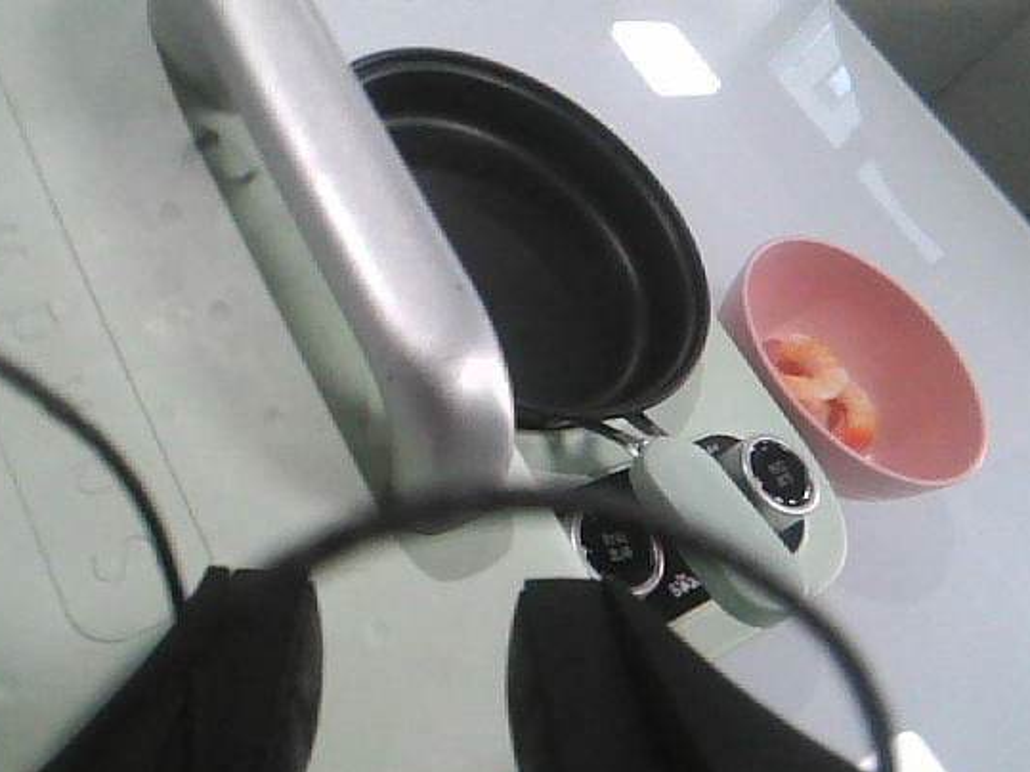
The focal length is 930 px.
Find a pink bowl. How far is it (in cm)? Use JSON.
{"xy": [799, 285], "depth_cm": 46.0}
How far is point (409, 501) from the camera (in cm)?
18.3
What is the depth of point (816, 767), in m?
0.073
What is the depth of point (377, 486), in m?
0.187
